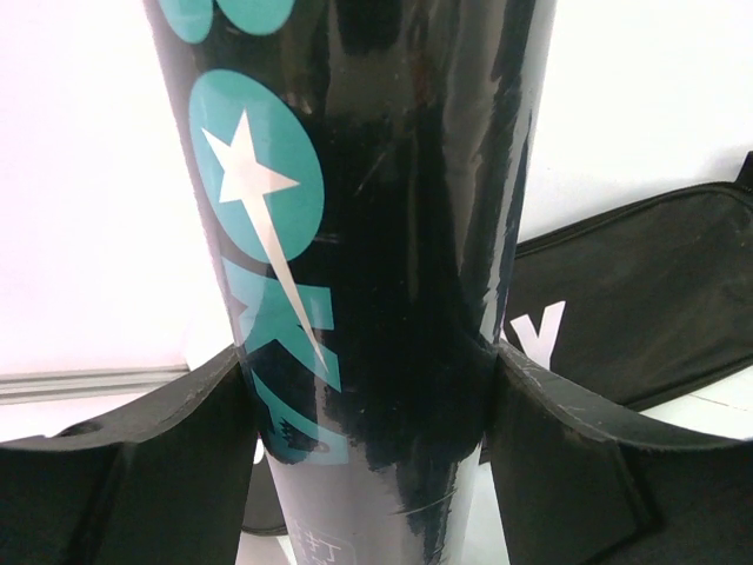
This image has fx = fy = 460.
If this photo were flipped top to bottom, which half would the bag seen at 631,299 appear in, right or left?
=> right
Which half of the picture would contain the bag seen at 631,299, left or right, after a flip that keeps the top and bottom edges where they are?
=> left
